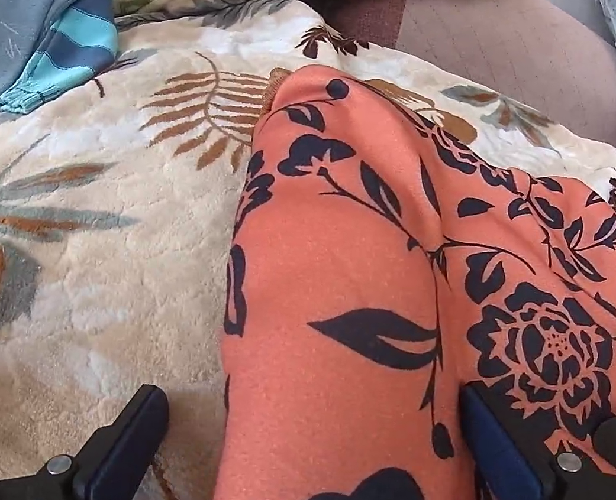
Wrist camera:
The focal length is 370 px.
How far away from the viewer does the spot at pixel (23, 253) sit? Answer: Roughly 129mm.
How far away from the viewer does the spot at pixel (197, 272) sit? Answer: Roughly 148mm.
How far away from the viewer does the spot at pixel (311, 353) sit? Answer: Roughly 69mm.
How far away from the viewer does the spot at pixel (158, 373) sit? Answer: Roughly 115mm.
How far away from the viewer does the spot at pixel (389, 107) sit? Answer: Roughly 155mm.
